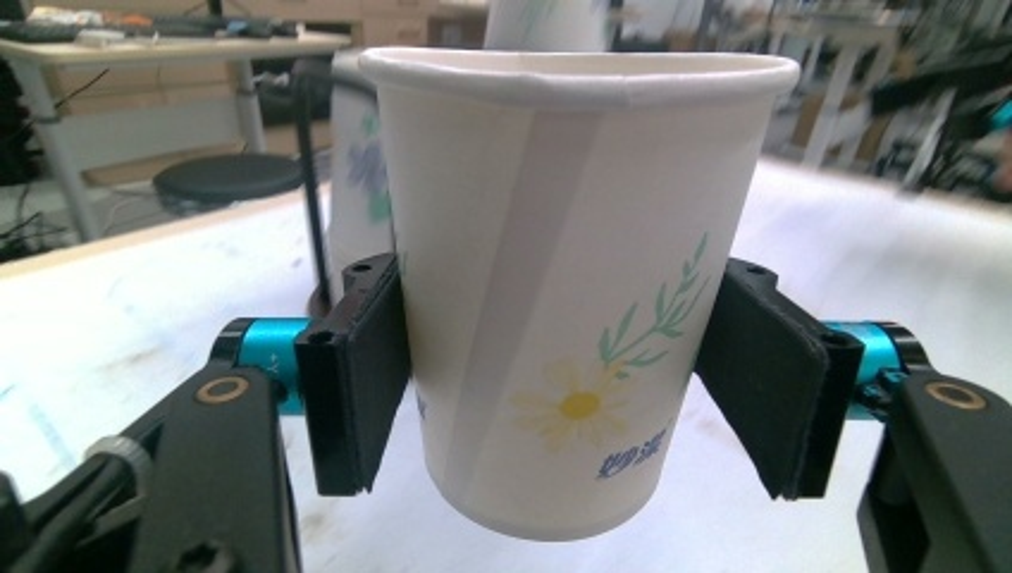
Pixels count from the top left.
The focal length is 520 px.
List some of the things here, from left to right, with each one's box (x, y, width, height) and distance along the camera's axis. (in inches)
1. white desk: [0, 160, 1012, 413], 9.9 in
2. white desk: [0, 33, 348, 208], 56.5 in
3. black round stool: [153, 153, 150, 62], 40.9 in

